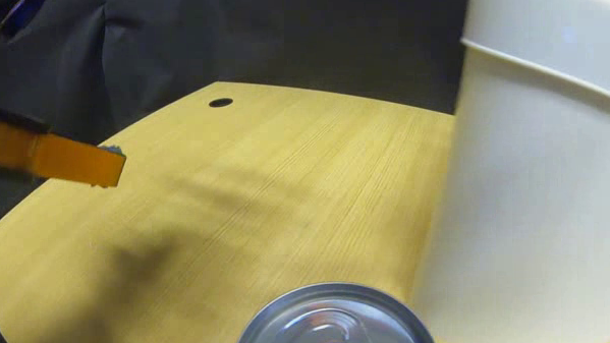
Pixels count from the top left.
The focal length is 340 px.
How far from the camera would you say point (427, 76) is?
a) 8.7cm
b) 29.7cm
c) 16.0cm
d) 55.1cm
d) 55.1cm
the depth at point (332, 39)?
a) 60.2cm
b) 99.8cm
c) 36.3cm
a) 60.2cm
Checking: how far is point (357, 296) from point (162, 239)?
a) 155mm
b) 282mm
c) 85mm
b) 282mm
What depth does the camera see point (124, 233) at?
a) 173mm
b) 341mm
b) 341mm
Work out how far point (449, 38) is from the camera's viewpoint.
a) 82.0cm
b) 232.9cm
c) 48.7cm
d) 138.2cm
c) 48.7cm
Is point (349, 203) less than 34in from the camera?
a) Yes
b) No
a) Yes
